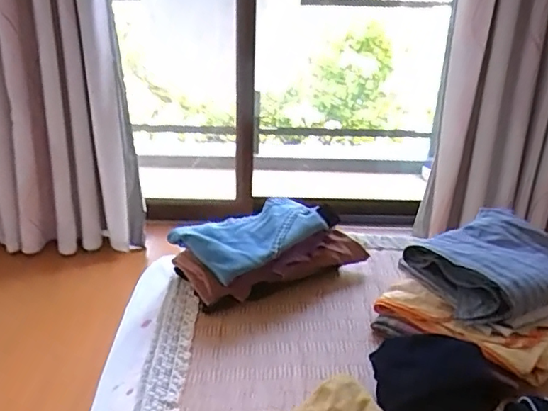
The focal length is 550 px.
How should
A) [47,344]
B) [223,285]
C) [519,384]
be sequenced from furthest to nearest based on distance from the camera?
[47,344], [223,285], [519,384]

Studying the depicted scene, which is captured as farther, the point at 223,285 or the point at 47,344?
the point at 47,344

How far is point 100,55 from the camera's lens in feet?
6.49

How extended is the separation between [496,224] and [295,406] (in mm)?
545

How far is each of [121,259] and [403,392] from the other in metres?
1.67

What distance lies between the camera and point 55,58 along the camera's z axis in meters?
1.99

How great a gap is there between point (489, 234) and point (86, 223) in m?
1.63

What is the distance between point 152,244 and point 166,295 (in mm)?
1252

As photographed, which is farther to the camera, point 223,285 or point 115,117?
point 115,117

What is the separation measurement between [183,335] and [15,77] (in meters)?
1.57

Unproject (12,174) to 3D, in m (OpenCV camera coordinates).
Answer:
(-1.013, -0.119, 2.123)

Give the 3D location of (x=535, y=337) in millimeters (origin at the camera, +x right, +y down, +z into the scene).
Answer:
(381, 192, 814)

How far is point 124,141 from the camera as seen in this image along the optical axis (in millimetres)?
2120

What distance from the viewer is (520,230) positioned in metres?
1.03

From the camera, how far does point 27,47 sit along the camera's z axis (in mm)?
1995

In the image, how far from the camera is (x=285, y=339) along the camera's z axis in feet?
2.86

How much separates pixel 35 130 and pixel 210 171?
997 mm

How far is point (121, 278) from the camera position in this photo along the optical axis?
211.7 cm

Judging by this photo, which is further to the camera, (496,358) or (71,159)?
(71,159)

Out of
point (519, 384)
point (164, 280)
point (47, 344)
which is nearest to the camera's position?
point (519, 384)

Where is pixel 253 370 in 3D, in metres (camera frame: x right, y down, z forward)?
(-0.030, 0.236, 0.792)

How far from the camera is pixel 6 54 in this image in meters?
2.01

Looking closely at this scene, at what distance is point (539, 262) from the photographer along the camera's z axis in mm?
925
